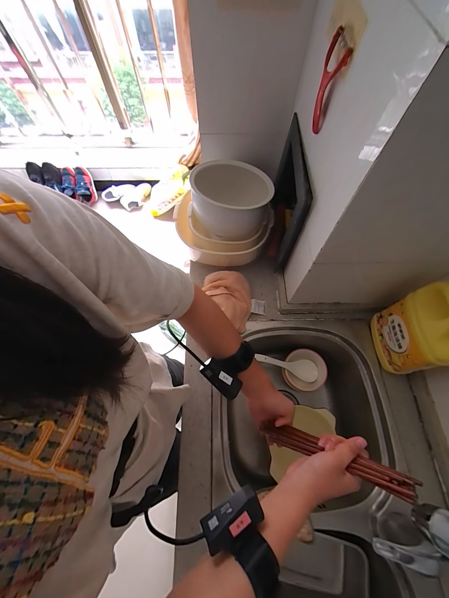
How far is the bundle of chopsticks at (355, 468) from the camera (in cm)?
36.9
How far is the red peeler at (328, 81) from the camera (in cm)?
36.7
